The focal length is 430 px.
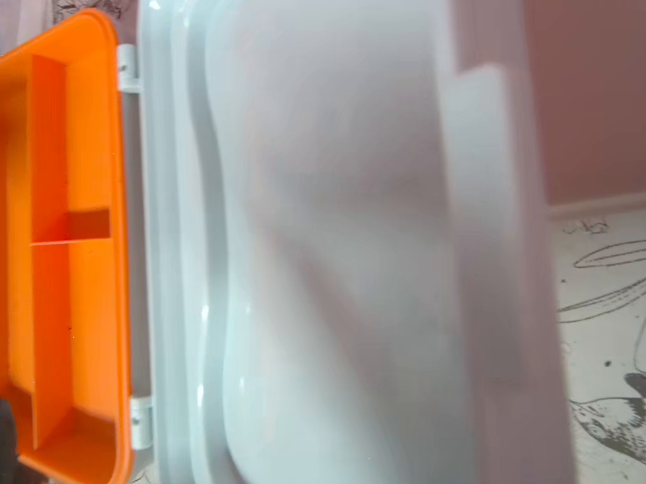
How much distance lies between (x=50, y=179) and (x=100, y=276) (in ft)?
0.224

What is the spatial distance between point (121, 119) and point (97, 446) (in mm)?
170

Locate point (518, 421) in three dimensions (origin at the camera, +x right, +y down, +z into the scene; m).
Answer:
(0.025, 0.022, 0.071)

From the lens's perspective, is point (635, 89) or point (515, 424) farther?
point (635, 89)

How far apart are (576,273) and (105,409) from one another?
0.253m

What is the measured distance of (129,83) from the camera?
17.5 cm

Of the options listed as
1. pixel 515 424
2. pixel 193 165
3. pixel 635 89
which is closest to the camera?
pixel 515 424

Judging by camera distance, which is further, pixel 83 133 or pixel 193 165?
pixel 83 133

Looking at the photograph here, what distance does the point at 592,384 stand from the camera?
0.237 meters

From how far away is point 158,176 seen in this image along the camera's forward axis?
17.8cm

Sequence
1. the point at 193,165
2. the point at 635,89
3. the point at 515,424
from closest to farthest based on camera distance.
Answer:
the point at 515,424
the point at 193,165
the point at 635,89

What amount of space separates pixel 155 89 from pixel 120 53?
0.93 inches

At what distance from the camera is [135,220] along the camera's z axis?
187mm

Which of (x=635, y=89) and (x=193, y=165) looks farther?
(x=635, y=89)

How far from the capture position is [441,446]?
120mm

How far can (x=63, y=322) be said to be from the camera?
0.254 m

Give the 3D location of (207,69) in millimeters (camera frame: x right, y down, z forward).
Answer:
(-48, -67, 165)

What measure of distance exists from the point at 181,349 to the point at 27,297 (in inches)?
5.95

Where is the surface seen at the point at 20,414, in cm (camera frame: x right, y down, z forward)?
(-19.7, 10.7, 25.9)

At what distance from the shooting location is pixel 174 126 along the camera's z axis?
176 mm

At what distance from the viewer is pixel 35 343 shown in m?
0.242

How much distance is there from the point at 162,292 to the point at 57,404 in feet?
0.459

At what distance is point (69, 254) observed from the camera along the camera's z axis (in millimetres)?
253
